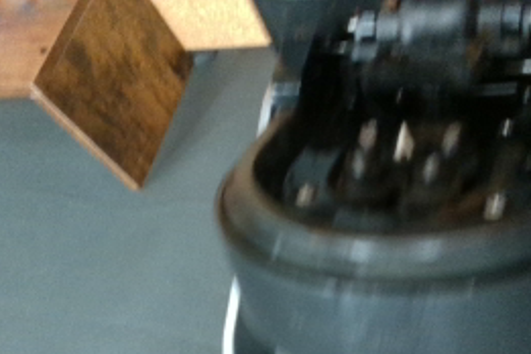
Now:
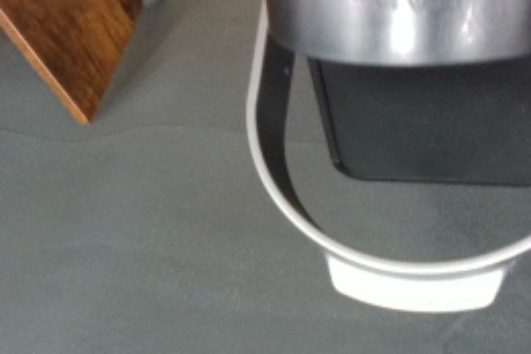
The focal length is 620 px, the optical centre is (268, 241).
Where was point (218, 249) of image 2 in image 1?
hidden
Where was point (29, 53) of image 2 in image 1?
[77, 136]
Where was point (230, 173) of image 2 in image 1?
hidden
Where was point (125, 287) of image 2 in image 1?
out of view
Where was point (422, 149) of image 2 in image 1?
hidden
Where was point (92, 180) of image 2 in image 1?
[139, 254]
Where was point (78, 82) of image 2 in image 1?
[129, 152]
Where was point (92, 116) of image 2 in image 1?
[143, 183]
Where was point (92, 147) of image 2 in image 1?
[141, 217]
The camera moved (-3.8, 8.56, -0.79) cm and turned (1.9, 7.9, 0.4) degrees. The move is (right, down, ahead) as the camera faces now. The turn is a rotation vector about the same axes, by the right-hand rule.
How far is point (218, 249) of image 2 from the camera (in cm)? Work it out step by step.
Match in image 1: hidden, so can't triangulate
Depth by eye ≈ 47.9 cm
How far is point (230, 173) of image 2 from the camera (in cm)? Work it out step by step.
Match in image 1: hidden, so can't triangulate
Depth by eye ≈ 51.4 cm
